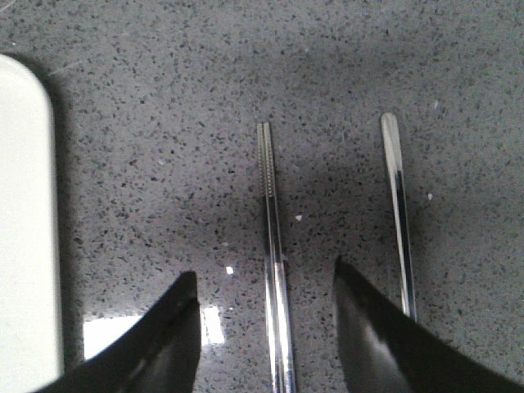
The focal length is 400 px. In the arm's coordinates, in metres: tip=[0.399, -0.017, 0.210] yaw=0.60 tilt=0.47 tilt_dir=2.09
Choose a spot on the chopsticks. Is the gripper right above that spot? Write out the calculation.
Chopsticks: pixel (275, 270)
Spot straight below the gripper: (261, 267)
Gap right in the image ≈ 0.007 m
Gap up in the image ≈ -0.001 m
Image right, in the arm's axes = (cos(yaw), sin(yaw)) = (cos(0.60), sin(0.60)) = (0.825, 0.565)
Image up, in the arm's axes = (-sin(yaw), cos(yaw)) = (-0.565, 0.825)
Move = gap right × image right + gap up × image up = 0.007 × (0.825, 0.565) + (-0.001) × (-0.565, 0.825) = (0.006, 0.003) m
Target = tip + move = (0.399, -0.017) + (0.006, 0.003) = (0.405, -0.014) m
Length of the move = √(0.006² + 0.003²) = 0.007 m
Lined up (within 0.02 m)? 0.007 < 0.02, so yes
